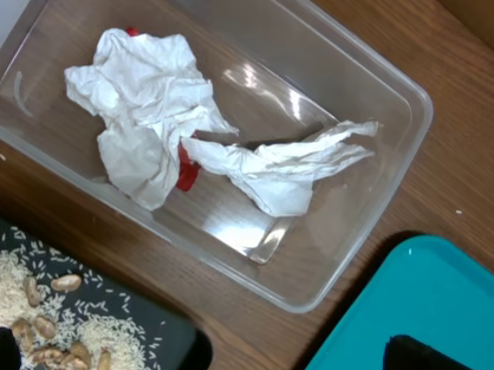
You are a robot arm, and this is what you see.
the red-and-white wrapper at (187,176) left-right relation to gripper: left
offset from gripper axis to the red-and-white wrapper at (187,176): left 1 centimeter, then down 4 centimeters
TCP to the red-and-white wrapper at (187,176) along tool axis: 23 centimeters
